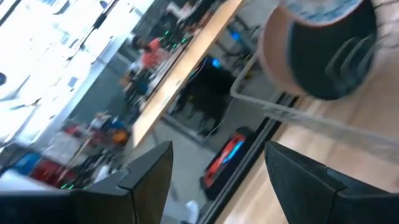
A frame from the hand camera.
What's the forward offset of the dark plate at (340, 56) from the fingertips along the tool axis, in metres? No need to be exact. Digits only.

0.27

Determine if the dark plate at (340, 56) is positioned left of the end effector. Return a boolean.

False

